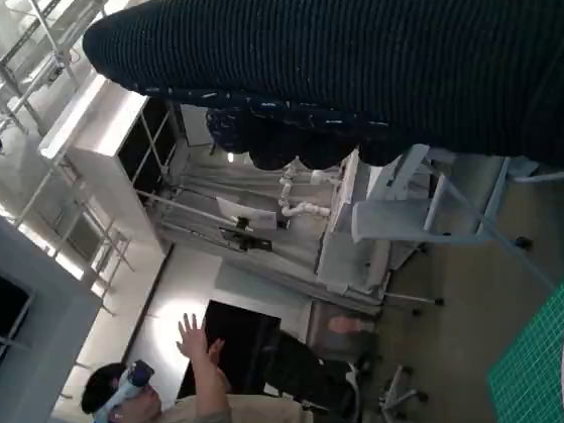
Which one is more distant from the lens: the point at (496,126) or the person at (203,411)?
the person at (203,411)

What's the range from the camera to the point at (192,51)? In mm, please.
about 83 millimetres

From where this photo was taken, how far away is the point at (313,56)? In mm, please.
about 75 millimetres

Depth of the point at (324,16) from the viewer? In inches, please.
about 3 inches

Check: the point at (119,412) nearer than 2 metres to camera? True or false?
true

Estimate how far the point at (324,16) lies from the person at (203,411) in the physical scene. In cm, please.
about 109 centimetres

